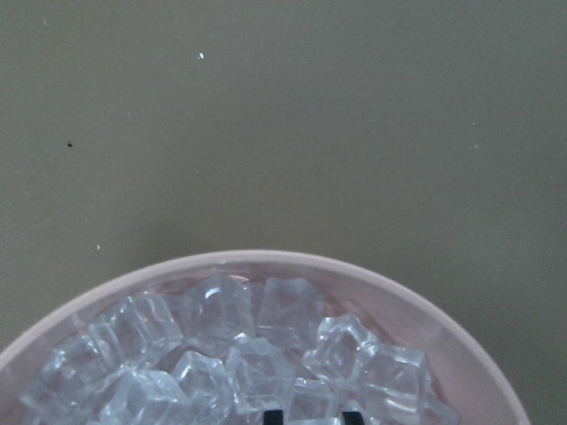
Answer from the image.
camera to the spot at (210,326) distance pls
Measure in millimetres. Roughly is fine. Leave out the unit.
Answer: 162
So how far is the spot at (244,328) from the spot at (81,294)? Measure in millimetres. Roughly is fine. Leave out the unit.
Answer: 100
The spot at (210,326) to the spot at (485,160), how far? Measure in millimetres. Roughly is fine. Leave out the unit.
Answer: 178
